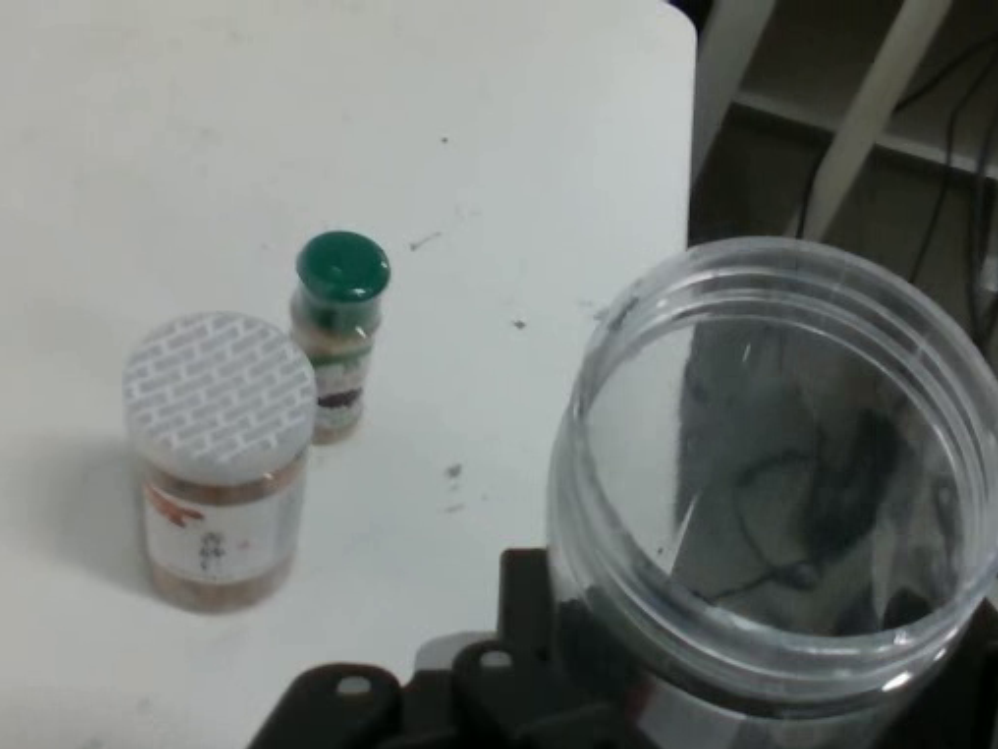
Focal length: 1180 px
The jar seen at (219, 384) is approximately 54 mm in width.
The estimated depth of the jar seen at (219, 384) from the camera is 407 mm.
